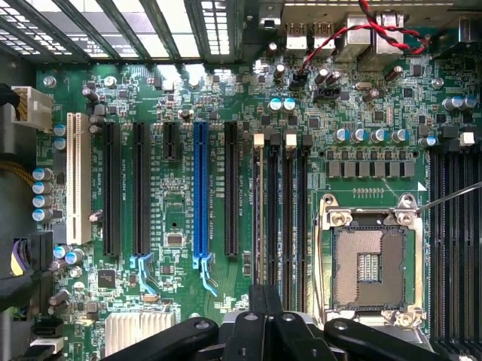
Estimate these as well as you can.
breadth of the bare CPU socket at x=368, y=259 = 4.8 cm
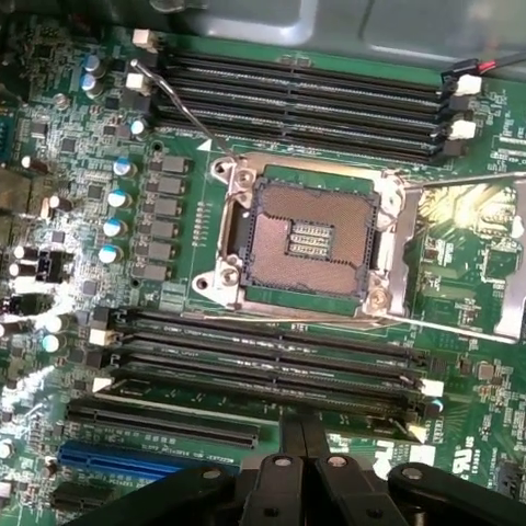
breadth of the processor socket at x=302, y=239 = 5.7 cm
